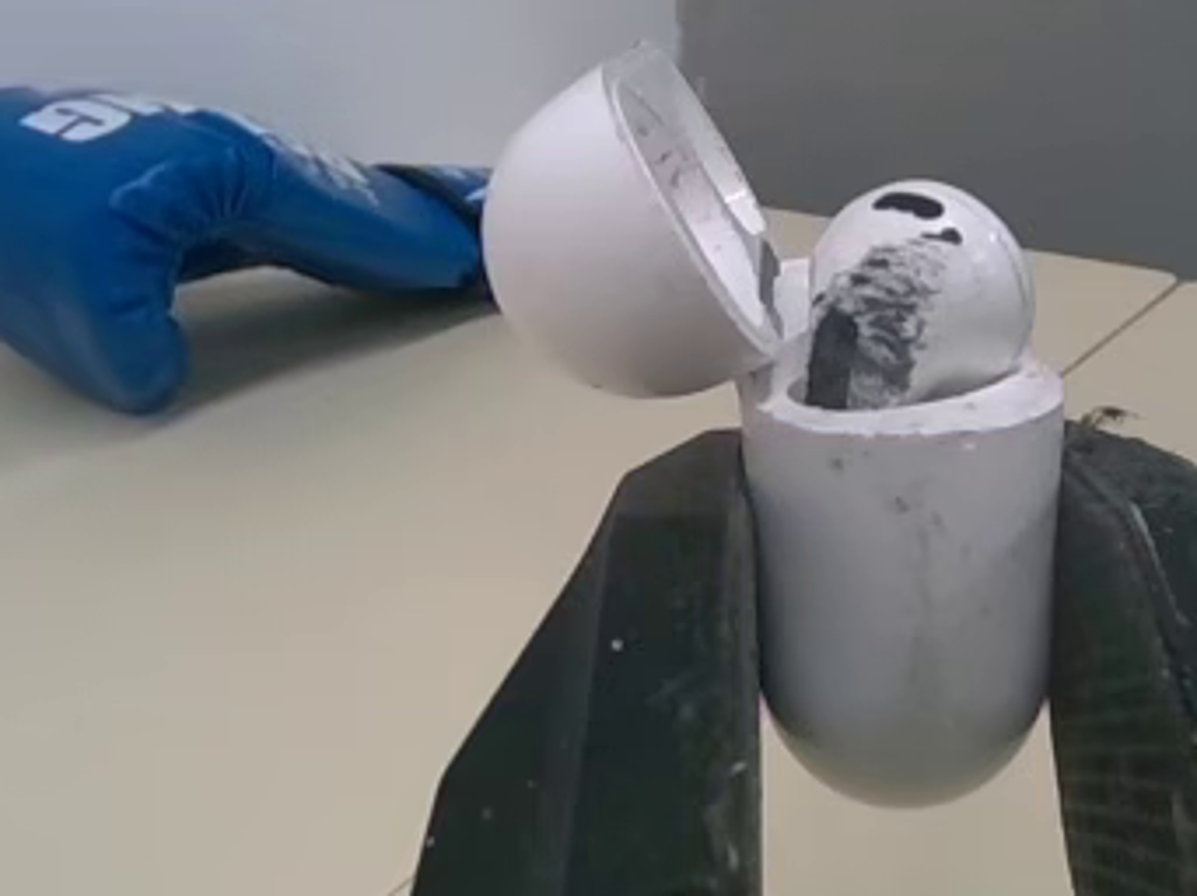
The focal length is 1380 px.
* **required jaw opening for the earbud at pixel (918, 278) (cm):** 1.3
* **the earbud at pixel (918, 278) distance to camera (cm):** 8.2
